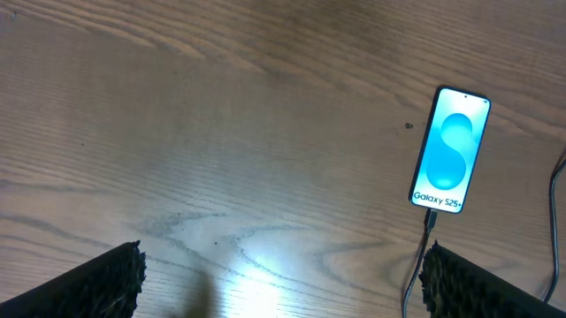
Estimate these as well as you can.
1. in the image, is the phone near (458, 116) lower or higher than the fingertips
higher
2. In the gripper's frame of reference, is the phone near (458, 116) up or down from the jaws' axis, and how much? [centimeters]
4.1 down
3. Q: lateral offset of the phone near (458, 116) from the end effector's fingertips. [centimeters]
22.6 to the right
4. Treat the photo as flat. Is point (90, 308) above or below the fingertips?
below
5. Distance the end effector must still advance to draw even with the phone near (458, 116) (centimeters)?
29.0
